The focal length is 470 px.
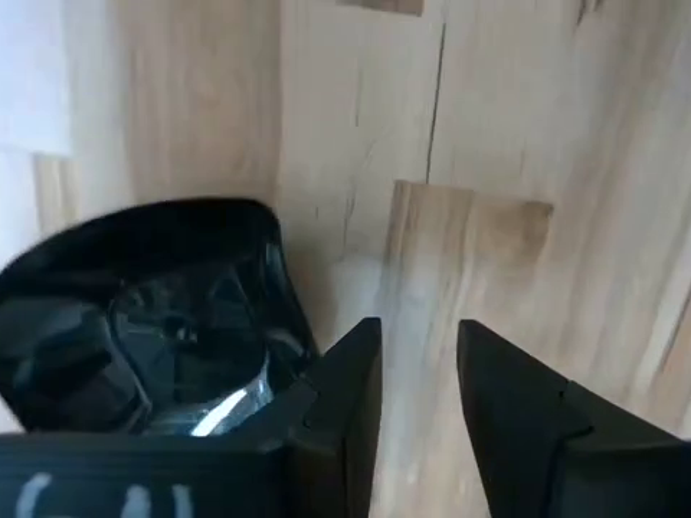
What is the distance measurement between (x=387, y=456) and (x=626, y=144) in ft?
0.40

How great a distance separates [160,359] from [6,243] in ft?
0.20

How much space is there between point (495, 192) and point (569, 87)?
31 millimetres

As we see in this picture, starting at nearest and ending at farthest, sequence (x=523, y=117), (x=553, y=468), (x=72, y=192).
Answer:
(x=553, y=468), (x=523, y=117), (x=72, y=192)

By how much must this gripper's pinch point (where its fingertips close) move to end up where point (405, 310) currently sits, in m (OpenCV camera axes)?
(-0.001, -0.005, 0.030)

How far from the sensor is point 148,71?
0.409 feet

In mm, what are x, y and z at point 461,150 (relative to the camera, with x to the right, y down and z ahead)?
(31, -29, 121)

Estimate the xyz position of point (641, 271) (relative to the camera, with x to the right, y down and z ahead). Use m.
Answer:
(0.084, 0.003, 0.126)

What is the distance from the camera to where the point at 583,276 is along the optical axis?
128 millimetres

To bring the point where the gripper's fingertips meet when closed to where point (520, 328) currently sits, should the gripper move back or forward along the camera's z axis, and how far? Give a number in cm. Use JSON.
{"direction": "forward", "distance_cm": 2.8}

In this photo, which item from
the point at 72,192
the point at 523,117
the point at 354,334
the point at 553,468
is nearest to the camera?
the point at 553,468

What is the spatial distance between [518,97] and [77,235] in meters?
0.12

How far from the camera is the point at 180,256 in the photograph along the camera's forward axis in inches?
5.06

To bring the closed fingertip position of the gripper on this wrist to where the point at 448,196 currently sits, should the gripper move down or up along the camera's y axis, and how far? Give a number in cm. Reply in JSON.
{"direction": "up", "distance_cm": 3.7}

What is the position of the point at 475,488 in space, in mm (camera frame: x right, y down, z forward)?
(46, 80, 158)

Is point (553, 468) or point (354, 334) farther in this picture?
point (354, 334)

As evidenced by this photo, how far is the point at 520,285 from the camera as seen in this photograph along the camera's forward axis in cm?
13.1

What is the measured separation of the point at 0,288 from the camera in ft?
0.42

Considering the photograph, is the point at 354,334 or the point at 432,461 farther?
the point at 432,461

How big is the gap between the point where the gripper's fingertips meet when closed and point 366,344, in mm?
25

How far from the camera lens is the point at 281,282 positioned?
5.18 inches

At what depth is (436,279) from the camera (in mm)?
134

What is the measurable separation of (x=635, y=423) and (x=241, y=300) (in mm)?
100

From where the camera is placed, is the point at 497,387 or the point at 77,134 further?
the point at 77,134

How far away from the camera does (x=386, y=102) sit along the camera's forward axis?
0.12m

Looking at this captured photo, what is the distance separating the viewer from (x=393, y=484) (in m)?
0.16

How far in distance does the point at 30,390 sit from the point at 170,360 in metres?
0.04
